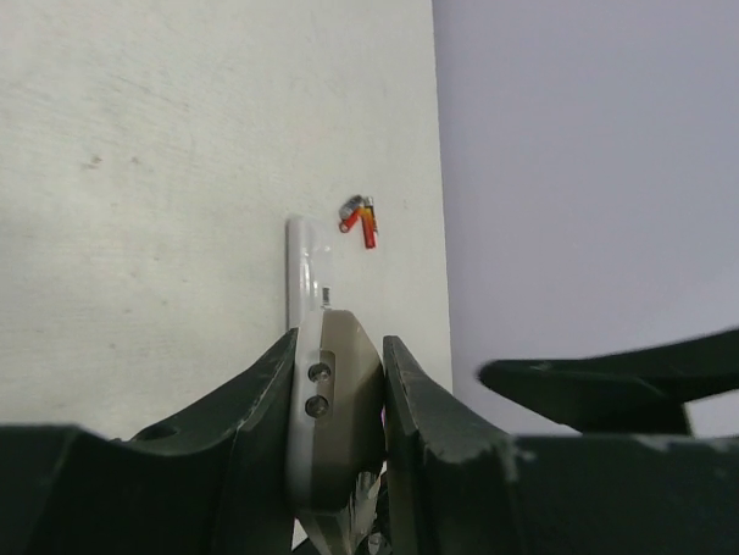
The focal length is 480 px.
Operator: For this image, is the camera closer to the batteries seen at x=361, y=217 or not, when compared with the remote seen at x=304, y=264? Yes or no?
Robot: No.
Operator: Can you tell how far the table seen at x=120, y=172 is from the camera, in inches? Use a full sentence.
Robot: The distance between the lens and the table seen at x=120, y=172 is 9.7 in.
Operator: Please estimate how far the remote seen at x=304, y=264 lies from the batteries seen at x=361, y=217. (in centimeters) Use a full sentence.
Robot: The real-world distance between the remote seen at x=304, y=264 and the batteries seen at x=361, y=217 is approximately 14.8 cm.
